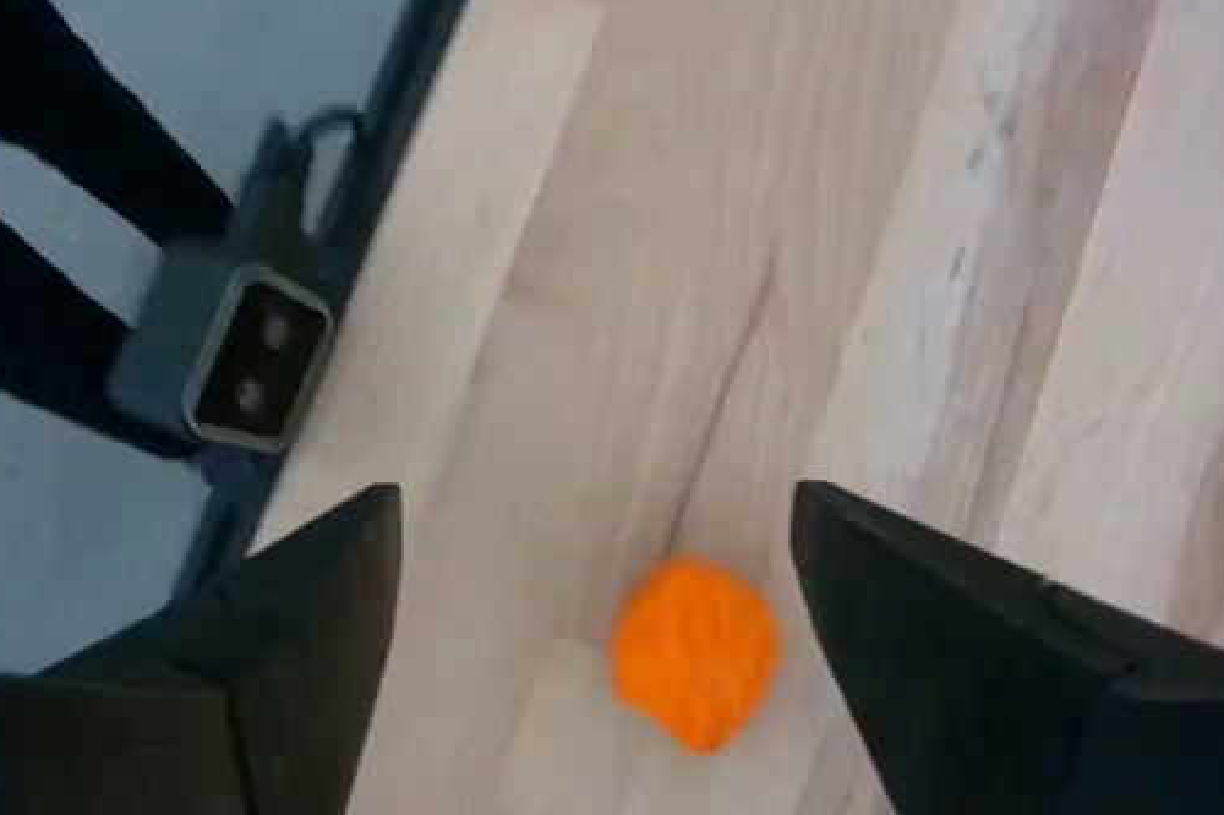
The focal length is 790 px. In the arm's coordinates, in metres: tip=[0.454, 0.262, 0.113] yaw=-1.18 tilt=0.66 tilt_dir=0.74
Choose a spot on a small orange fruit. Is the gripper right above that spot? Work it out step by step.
Small orange fruit: pixel (698, 652)
Where the gripper would land: (659, 543)
Error right in the picture ≈ 0.009 m
Error up in the picture ≈ -0.024 m
Picture right, in the arm's axes = (cos(yaw), sin(yaw)) = (cos(-1.18), sin(-1.18)) = (0.381, -0.925)
Picture up, in the arm's axes = (-sin(yaw), cos(yaw)) = (0.925, 0.381)
Move = error right * picture right + error up * picture up = 0.009 * (0.381, -0.925) + (-0.024) * (0.925, 0.381) = (-0.019, -0.017) m
Target = tip + move = (0.454, 0.262) + (-0.019, -0.017) = (0.435, 0.245) m
Distance to move = sqrt((-0.019)^2 + (-0.017)^2) = 0.025 m
Lined up (within 0.02 m)? 0.025 >= 0.02, so no
